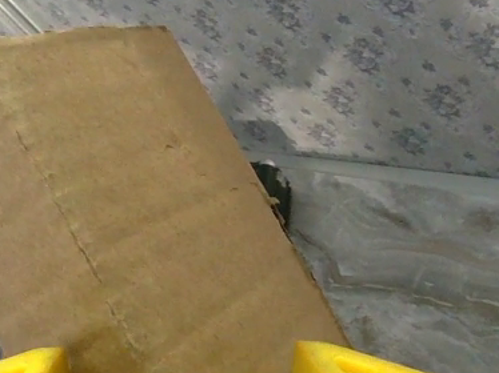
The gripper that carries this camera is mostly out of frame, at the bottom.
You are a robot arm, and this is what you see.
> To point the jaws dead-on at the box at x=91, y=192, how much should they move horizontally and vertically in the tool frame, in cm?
left 1.6 cm; up 2.9 cm
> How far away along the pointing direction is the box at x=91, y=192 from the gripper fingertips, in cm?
~1.3 cm
